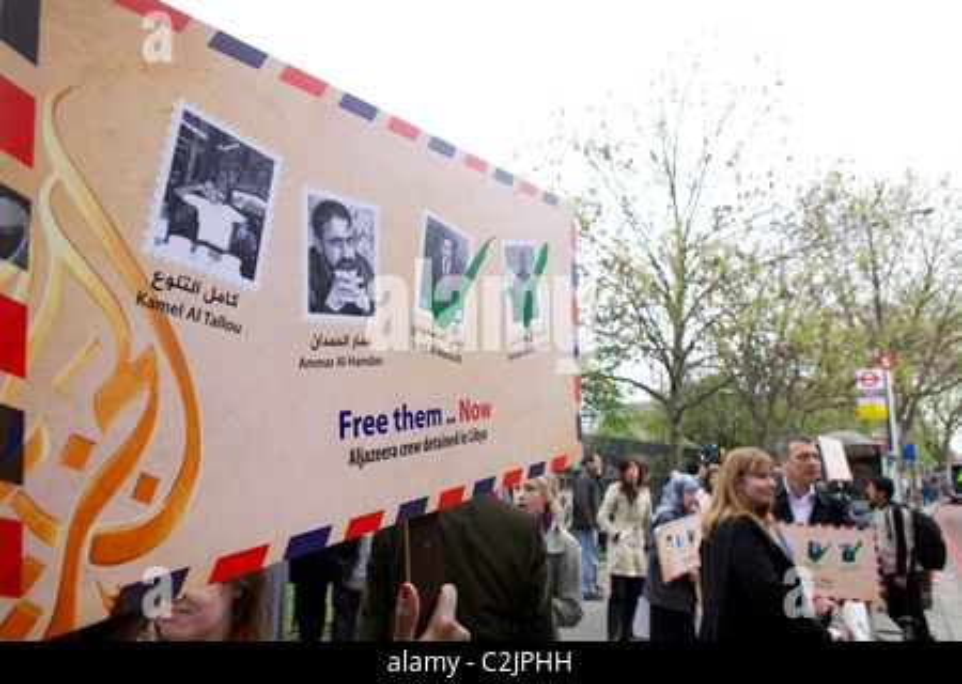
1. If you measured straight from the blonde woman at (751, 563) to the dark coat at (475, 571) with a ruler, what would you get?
About 1.01 metres, straight-line.
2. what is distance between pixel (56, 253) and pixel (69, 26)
Best guess: 0.42 metres.
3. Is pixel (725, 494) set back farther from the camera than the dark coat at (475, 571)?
yep
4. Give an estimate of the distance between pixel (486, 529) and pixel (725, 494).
Looks like 1.12 metres.
